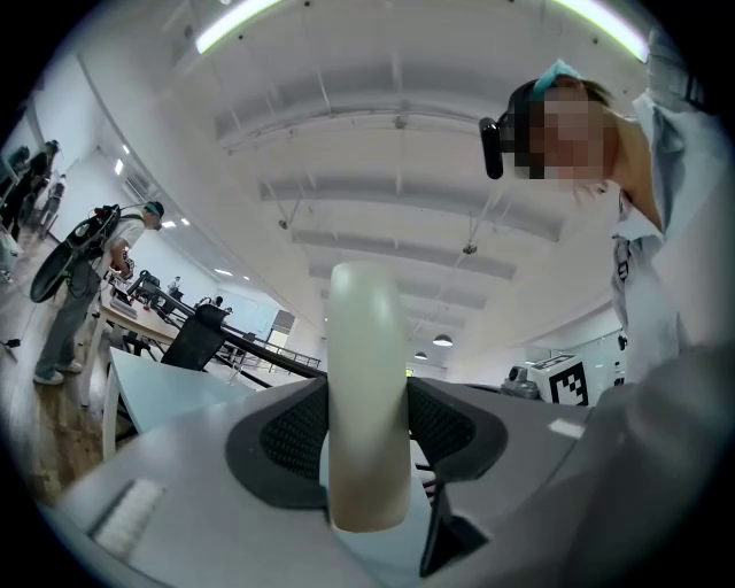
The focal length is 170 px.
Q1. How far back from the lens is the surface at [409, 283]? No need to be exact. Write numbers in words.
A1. Four hundred eighty-four centimetres.

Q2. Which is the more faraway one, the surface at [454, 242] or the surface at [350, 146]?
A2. The surface at [454, 242].

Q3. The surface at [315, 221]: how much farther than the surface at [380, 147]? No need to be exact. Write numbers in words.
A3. One hundred fifty-five centimetres.

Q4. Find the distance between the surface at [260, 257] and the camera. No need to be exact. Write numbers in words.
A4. Three hundred seventy centimetres.

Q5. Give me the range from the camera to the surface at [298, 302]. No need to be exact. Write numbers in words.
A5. Five hundred fifty-five centimetres.

